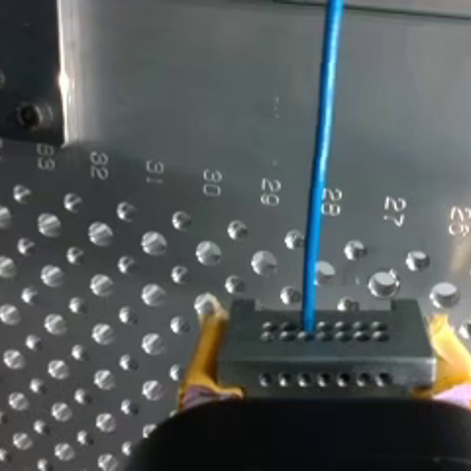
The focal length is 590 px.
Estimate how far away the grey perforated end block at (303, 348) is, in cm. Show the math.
True span ≈ 3.9 cm
Endpoints: (222, 348), (430, 348)
Apparent span = 430 - 222 = 208 px
Depth = focal length · true span / apparent span = 590 · 3.9 / 208 = 11.1 cm
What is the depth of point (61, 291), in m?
0.220
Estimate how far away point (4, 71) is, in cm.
19.0
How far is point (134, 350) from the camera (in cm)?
22.2
